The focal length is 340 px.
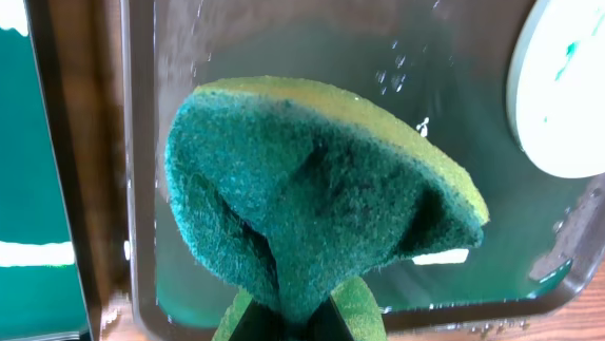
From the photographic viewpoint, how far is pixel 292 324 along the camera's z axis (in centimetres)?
7.4

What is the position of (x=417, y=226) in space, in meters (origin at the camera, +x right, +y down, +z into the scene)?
(0.024, 0.012, 0.071)

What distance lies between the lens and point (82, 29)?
0.545ft

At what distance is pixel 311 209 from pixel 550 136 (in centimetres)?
26.9

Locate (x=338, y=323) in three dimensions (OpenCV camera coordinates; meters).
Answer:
(0.007, 0.031, 0.068)

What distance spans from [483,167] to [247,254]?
243 mm

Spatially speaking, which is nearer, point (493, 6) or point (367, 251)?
point (367, 251)

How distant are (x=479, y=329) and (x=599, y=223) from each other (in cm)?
15.0

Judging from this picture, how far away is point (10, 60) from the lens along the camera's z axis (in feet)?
0.53

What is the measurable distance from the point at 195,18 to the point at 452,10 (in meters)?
0.15

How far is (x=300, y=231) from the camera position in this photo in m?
0.07

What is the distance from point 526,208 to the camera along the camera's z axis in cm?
29.2

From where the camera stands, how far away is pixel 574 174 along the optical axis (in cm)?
27.1

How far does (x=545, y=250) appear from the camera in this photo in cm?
31.9

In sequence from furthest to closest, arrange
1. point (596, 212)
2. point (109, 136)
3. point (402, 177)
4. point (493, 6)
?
point (596, 212), point (493, 6), point (109, 136), point (402, 177)

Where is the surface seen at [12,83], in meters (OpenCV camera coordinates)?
(-0.143, -0.043, 0.164)

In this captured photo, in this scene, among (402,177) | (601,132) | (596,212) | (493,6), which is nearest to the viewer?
(402,177)

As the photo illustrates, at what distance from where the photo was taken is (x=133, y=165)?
18.4 centimetres

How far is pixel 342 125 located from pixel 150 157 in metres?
0.16

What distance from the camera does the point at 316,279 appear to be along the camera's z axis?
7.1 centimetres

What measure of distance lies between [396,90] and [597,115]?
17.1cm

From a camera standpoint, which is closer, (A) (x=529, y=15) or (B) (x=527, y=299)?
(A) (x=529, y=15)
